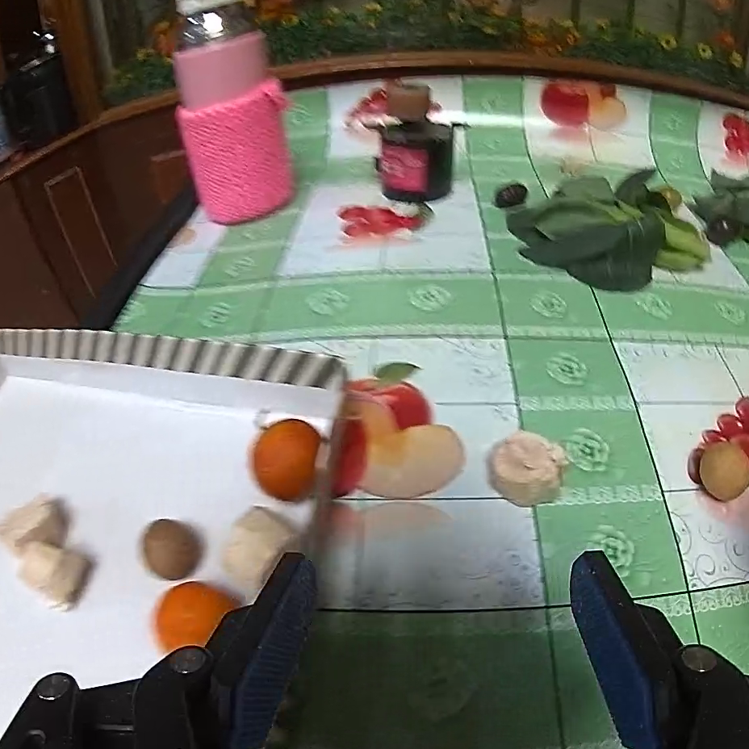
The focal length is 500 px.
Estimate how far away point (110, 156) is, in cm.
90.4
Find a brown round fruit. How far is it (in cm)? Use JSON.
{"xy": [170, 548], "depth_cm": 15.3}
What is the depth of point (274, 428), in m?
0.175
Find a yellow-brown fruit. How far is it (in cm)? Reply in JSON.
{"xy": [725, 471], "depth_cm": 18.2}
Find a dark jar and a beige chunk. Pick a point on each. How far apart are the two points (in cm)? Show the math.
Dark jar: pixel (415, 161), depth ≈ 32.1 cm
Beige chunk: pixel (528, 463), depth ≈ 18.7 cm
Offset across the image ≈ 21.4 cm
Depth offset = 32.1 - 18.7 = 13.4 cm
Distance = √(offset across the image² + depth offset²) = √(21.4² + 13.4²) = 25.2 cm
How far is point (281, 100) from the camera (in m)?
0.282
